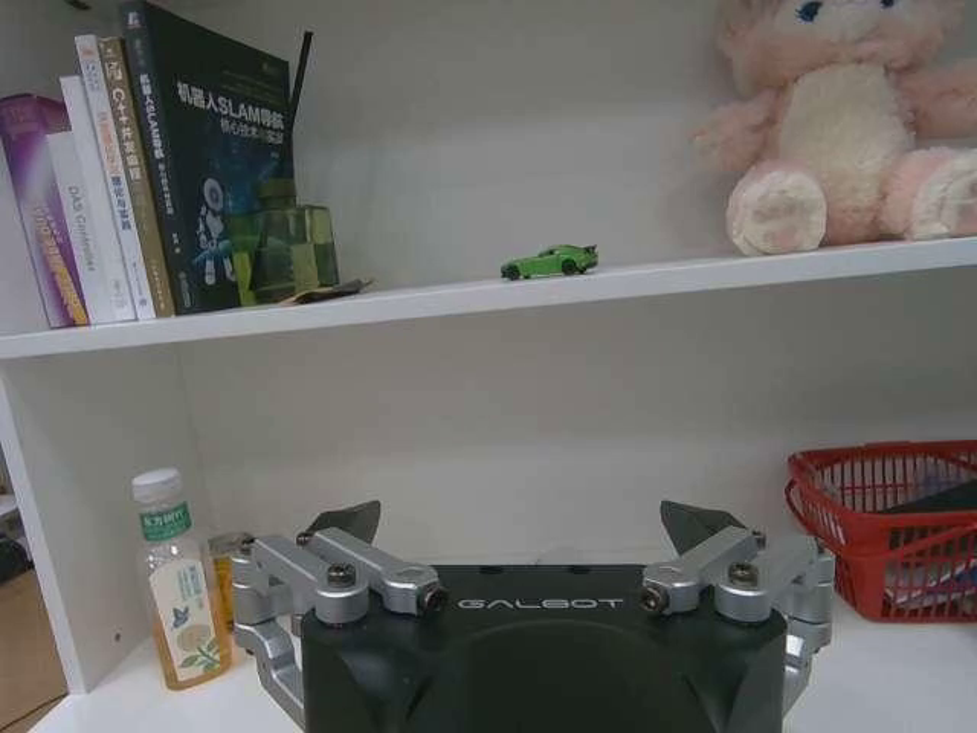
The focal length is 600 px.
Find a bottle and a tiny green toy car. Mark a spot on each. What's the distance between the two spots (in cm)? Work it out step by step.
Bottle: at (191, 637), depth ~ 55.6 cm
Tiny green toy car: at (571, 260), depth ~ 48.4 cm
Gap across the image ~ 48.3 cm
Depth gap = 55.6 - 48.4 = 7.2 cm
Straight-line distance = sqrt(gap across the image**2 + depth gap**2) = sqrt(48.3**2 + 7.2**2) = 48.8 cm
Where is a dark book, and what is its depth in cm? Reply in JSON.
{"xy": [211, 95], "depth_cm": 55.9}
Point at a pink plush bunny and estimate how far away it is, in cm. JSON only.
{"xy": [840, 110], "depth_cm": 49.9}
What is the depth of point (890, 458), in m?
0.668
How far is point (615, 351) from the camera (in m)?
0.688
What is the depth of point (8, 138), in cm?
52.9
